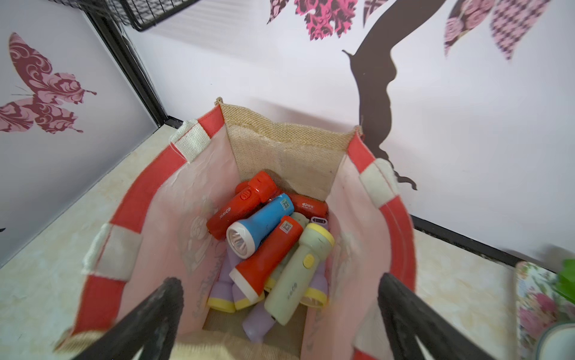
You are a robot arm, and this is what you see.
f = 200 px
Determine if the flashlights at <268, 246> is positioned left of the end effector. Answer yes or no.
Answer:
Yes.
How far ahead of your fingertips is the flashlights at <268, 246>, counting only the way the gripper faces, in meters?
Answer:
Approximately 0.150 meters.
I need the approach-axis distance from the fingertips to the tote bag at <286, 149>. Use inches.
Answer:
7.4 inches in the pointing direction.
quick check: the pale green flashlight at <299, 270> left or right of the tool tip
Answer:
Going by the photo, right.
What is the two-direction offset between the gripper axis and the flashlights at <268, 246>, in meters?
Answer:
Move the gripper 0.019 meters left and 0.126 meters down.
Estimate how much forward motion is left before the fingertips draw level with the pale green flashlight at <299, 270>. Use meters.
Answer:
Around 0.117 meters forward.
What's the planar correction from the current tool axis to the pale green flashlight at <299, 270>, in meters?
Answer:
It's 0.023 meters right and 0.132 meters down.
